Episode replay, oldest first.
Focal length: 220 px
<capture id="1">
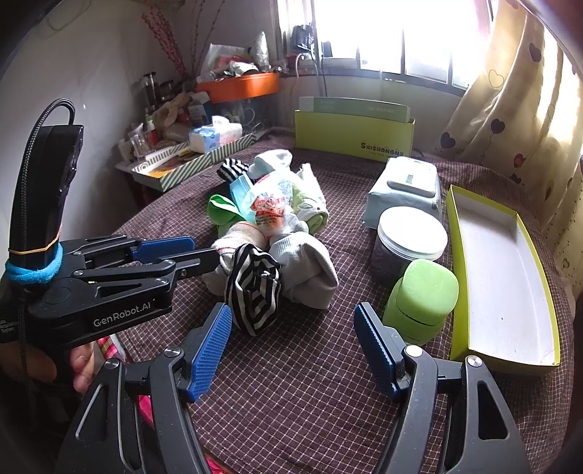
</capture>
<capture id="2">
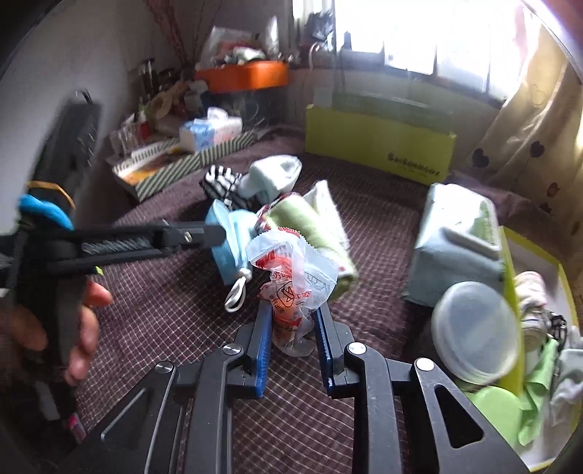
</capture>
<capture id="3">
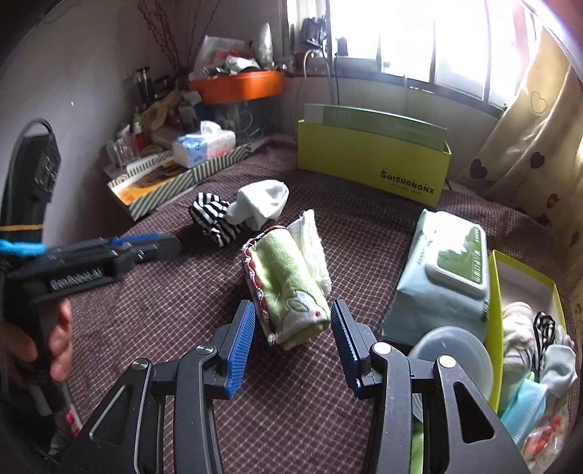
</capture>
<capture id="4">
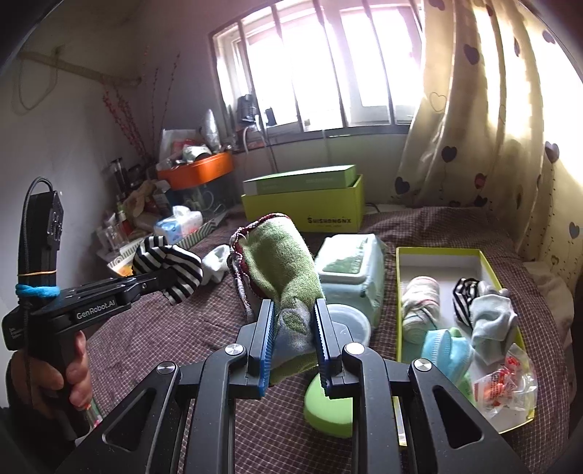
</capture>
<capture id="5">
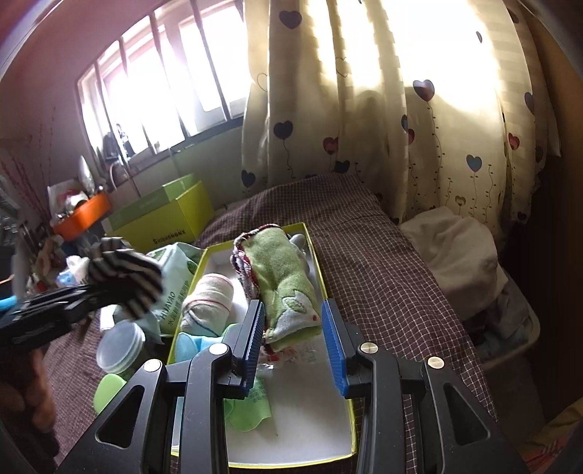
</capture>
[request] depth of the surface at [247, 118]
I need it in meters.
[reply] The surface at [247, 118] is at a depth of 0.50 m.
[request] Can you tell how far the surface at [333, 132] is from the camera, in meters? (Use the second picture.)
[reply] Relative to the camera, the surface at [333, 132] sits at a depth of 0.37 m.
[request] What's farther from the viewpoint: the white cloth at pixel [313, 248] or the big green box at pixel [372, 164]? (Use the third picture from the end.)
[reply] From the camera's viewpoint, the farther of the white cloth at pixel [313, 248] and the big green box at pixel [372, 164] is the big green box.
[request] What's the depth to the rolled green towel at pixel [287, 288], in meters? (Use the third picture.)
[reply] From the lens, the rolled green towel at pixel [287, 288] is about 0.17 m away.
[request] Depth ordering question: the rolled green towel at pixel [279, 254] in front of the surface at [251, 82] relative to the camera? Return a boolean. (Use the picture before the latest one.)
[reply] true
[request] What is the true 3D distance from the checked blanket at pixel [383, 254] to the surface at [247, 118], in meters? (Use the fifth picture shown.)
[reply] The surface at [247, 118] lies at a distance from the checked blanket at pixel [383, 254] of about 0.47 m.
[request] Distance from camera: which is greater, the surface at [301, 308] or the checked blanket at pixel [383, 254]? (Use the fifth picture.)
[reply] Of the surface at [301, 308] and the checked blanket at pixel [383, 254], the one with the larger depth is the checked blanket at pixel [383, 254].
